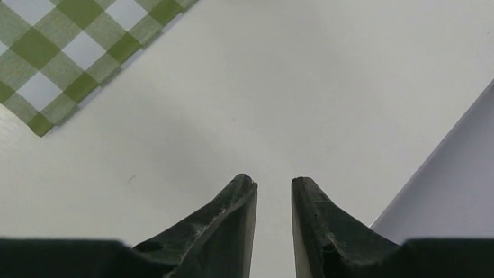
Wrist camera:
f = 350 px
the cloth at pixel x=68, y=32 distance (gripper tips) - 0.240 m
